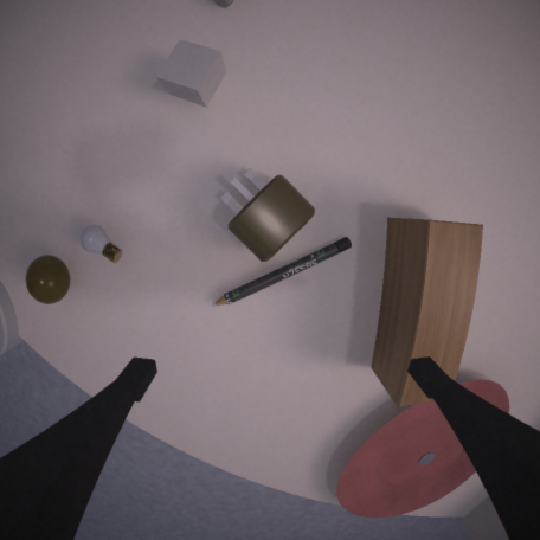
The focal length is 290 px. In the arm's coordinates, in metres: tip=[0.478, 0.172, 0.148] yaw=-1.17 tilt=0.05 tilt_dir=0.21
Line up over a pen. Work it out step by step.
Pen: pixel (284, 271)
Where the gripper would land: (275, 299)
Offset right in the picture ≈ 0.005 m
Offset up in the picture ≈ 0.023 m
Picture right, in the arm's axes = (cos(yaw), sin(yaw)) = (cos(-1.17), sin(-1.17)) = (0.390, -0.921)
Picture up, in the arm's axes = (-sin(yaw), cos(yaw)) = (0.921, 0.390)
Move = offset right × picture right + offset up × picture up = 0.005 × (0.390, -0.921) + 0.023 × (0.921, 0.390) = (0.023, 0.004) m
Goal = tip + move = (0.478, 0.172) + (0.023, 0.004) = (0.501, 0.176) m
Distance to move = √(0.023² + 0.004²) = 0.023 m
Lined up before the move (within 0.02 m)? 0.023 ≥ 0.02, so no
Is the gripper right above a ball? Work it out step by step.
Ball: pixel (47, 280)
Where the gripper would land: (275, 299)
Offset right in the picture ≈ -0.170 m
Offset up in the picture ≈ 0.017 m
Picture right, in the arm's axes = (cos(yaw), sin(yaw)) = (cos(-1.17), sin(-1.17)) = (0.390, -0.921)
Picture up, in the arm's axes = (-sin(yaw), cos(yaw)) = (0.921, 0.390)
Move = offset right × picture right + offset up × picture up = -0.170 × (0.390, -0.921) + 0.017 × (0.921, 0.390) = (-0.051, 0.163) m
Goal = tip + move = (0.478, 0.172) + (-0.051, 0.163) = (0.427, 0.335) m
Distance to move = √((-0.051)² + 0.163²) = 0.171 m
Lined up (within 0.02 m)? 0.171 ≥ 0.02, so no
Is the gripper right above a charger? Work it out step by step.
Charger: pixel (268, 214)
Where the gripper would land: (275, 299)
Offset right in the picture ≈ -0.007 m
Offset up in the picture ≈ 0.062 m
Picture right, in the arm's axes = (cos(yaw), sin(yaw)) = (cos(-1.17), sin(-1.17)) = (0.390, -0.921)
Picture up, in the arm's axes = (-sin(yaw), cos(yaw)) = (0.921, 0.390)
Move = offset right × picture right + offset up × picture up = -0.007 × (0.390, -0.921) + 0.062 × (0.921, 0.390) = (0.054, 0.031) m
Goal = tip + move = (0.478, 0.172) + (0.054, 0.031) = (0.532, 0.203) m
Distance to move = √(0.054² + 0.031²) = 0.062 m
Lined up (within 0.02 m)? 0.062 ≥ 0.02, so no
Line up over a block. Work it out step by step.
Block: pixel (425, 301)
Where the gripper would land: (275, 299)
Offset right in the picture ≈ 0.086 m
Offset up in the picture ≈ 0.016 m
Picture right, in the arm's axes = (cos(yaw), sin(yaw)) = (cos(-1.17), sin(-1.17)) = (0.390, -0.921)
Picture up, in the arm's axes = (-sin(yaw), cos(yaw)) = (0.921, 0.390)
Move = offset right × picture right + offset up × picture up = 0.086 × (0.390, -0.921) + 0.016 × (0.921, 0.390) = (0.048, -0.073) m
Goal = tip + move = (0.478, 0.172) + (0.048, -0.073) = (0.526, 0.099) m
Distance to move = √(0.048² + (-0.073)²) = 0.087 m
Lined up before the move (within 0.02 m)? 0.087 ≥ 0.02, so no
